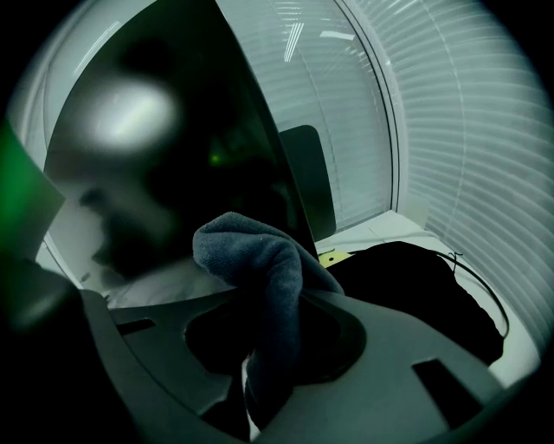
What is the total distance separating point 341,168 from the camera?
283 millimetres

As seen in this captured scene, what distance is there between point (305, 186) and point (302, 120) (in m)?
0.14

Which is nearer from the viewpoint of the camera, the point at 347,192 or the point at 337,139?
the point at 337,139

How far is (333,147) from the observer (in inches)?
10.18

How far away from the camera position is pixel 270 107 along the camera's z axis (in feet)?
0.69

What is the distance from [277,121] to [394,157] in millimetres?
308

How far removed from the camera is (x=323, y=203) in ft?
0.85

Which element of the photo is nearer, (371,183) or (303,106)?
(303,106)

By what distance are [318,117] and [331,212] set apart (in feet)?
0.67

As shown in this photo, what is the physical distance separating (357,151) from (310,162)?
0.16 meters

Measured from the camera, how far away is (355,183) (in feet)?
0.99

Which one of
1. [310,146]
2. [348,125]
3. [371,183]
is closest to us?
[310,146]

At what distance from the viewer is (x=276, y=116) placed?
22.1 cm

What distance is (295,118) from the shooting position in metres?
0.23

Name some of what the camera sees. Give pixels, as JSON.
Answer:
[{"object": "black bag", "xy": [416, 286]}, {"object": "black screen", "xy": [174, 156]}, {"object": "cloth", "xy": [260, 261]}]

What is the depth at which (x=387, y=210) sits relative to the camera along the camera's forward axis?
0.34 meters

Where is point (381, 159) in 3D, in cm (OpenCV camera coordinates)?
(27.0, -16.4, 27.3)

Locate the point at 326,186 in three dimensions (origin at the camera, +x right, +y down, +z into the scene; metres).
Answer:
(0.094, -0.069, 0.241)
